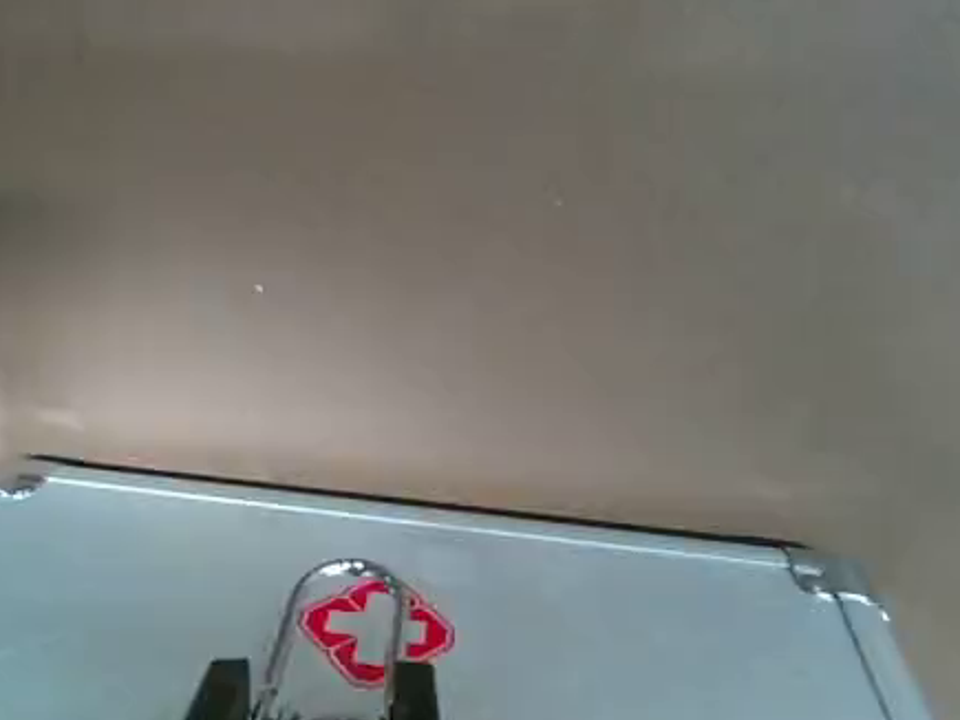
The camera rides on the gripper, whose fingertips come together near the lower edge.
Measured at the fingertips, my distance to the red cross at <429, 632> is 4.5 cm.
